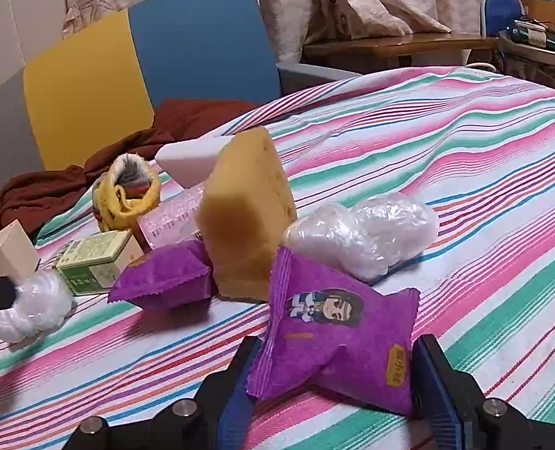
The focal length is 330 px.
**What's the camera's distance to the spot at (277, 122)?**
15.5 inches

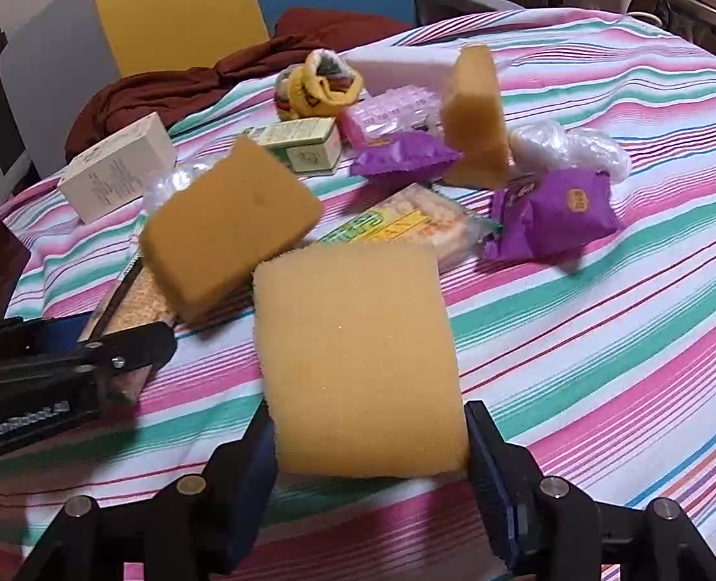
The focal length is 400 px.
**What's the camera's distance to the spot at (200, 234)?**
6.8 inches

